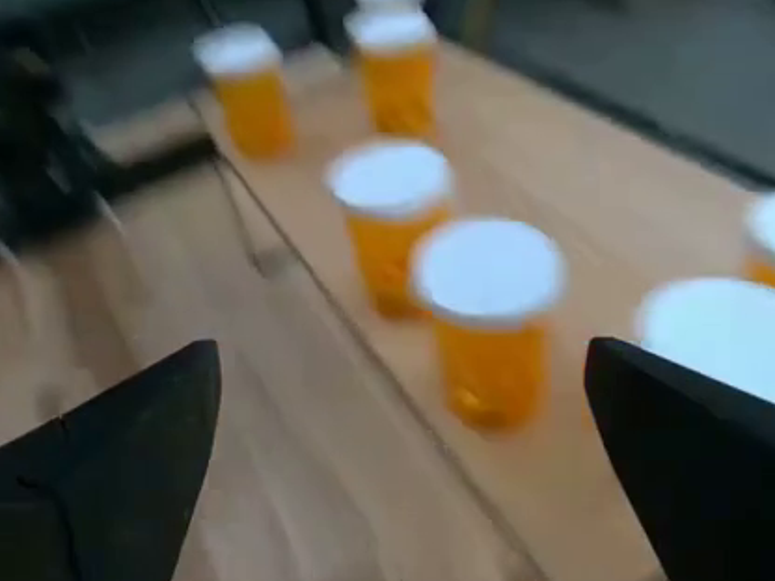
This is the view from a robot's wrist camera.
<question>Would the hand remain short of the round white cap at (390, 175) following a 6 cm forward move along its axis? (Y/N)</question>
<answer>Y</answer>
